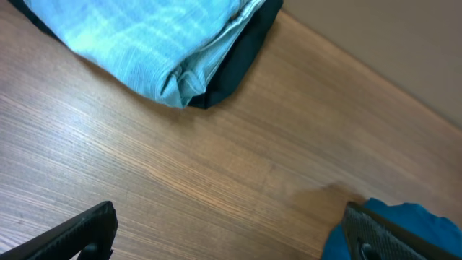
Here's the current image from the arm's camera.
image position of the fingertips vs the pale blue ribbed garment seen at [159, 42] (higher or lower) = lower
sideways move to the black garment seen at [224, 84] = left by 1.0 cm
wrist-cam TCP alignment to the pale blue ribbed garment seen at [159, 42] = left by 7.8 cm / up by 4.6 cm
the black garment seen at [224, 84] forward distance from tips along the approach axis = 27.0 cm
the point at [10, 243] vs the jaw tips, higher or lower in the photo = lower
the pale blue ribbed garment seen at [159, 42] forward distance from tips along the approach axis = 20.4 cm
